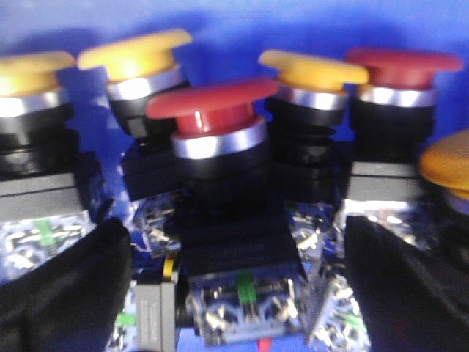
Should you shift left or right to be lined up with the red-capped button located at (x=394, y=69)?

Right

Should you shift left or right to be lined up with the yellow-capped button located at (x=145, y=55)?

Left

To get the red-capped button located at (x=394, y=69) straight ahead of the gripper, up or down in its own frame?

Up

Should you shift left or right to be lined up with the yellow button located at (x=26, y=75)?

Left

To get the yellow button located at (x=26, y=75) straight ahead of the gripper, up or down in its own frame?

Up

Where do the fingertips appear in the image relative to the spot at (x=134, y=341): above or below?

Above

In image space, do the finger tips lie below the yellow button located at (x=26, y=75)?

Yes

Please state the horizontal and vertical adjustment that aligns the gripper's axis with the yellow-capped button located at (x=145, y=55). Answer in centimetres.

Left: 2.5 cm, up: 6.4 cm

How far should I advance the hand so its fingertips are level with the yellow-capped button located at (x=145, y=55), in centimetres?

1.0 cm

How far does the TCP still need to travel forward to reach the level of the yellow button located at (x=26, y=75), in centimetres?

1.0 cm

